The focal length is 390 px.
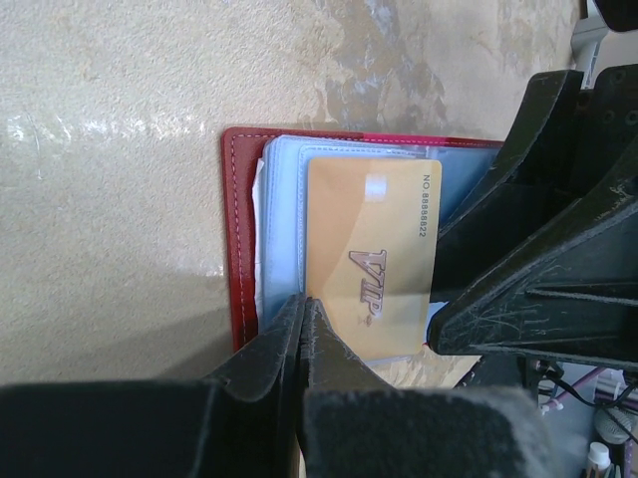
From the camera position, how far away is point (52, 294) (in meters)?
0.101

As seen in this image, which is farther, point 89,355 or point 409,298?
point 409,298

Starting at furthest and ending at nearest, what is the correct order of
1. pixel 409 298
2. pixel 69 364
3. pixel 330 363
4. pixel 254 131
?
pixel 409 298
pixel 254 131
pixel 69 364
pixel 330 363

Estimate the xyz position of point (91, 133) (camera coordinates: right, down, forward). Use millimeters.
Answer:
(-63, -29, 103)

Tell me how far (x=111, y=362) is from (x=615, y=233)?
0.161 meters

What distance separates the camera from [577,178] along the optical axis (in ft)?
0.538

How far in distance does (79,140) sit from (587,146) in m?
0.185

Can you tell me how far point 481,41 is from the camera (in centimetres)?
25.6

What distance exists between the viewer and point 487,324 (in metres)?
0.128

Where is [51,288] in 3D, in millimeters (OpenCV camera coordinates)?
(-72, 12, 101)

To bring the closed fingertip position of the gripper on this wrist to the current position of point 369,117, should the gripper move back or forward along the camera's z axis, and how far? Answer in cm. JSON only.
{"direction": "forward", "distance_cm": 3.5}

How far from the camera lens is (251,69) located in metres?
0.136

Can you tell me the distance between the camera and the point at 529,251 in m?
0.126

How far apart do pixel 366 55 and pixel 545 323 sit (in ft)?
0.443

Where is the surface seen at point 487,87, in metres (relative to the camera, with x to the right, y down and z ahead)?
(0.113, -0.108, 0.269)

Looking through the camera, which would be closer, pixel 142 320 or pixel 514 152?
pixel 142 320

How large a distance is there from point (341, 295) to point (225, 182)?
0.202ft

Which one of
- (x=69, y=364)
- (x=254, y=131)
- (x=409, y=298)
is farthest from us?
(x=409, y=298)

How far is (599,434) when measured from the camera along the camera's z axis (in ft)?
2.172

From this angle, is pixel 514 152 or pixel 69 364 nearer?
pixel 69 364

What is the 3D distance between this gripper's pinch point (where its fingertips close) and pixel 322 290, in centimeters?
1.0

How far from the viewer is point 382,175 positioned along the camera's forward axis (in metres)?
0.146

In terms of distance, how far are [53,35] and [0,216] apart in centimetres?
4.7

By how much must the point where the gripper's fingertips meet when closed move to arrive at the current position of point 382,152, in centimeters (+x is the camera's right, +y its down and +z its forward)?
(3.1, -6.0, 0.4)

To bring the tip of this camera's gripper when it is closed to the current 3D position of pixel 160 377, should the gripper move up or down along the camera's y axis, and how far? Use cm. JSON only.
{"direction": "down", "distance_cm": 2.0}

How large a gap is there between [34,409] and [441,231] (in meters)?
0.151

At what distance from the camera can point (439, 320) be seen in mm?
129
